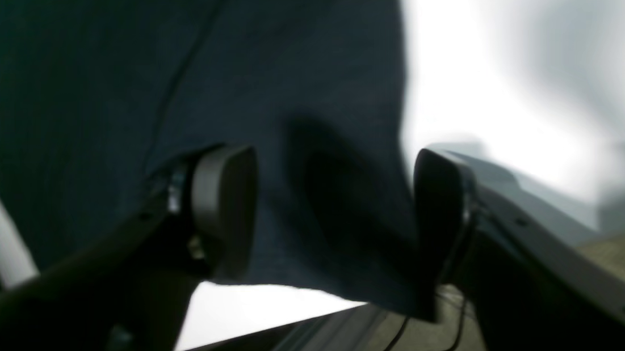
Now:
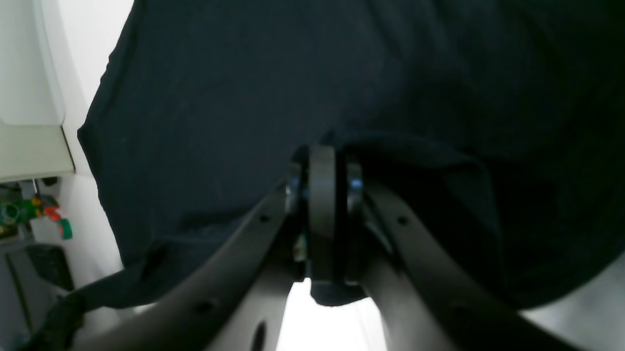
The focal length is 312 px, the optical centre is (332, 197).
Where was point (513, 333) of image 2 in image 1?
on the gripper
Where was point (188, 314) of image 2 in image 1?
on the gripper
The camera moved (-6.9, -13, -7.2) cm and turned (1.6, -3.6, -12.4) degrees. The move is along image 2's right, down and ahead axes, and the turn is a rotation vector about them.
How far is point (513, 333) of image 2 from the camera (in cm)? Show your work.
Match in image 1: it moves with the camera, so can't triangulate
Estimated depth ≈ 5.3 cm
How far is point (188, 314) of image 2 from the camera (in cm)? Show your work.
Match in image 1: it moves with the camera, so can't triangulate
Estimated depth ≈ 5.6 cm
